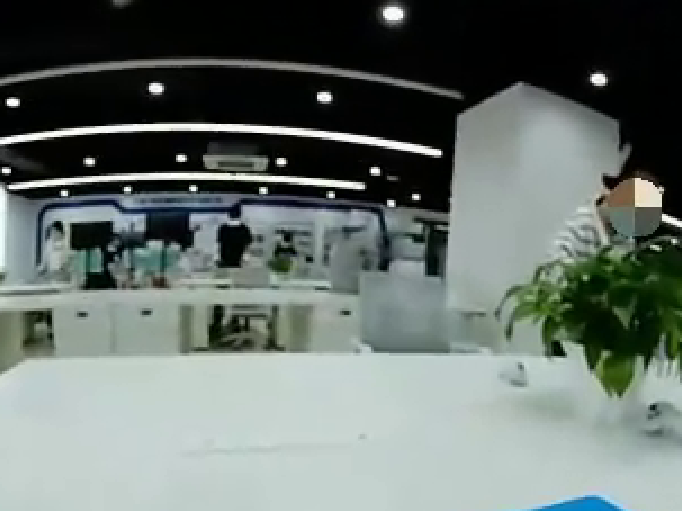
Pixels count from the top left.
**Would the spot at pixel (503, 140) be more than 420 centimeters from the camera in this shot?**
No.

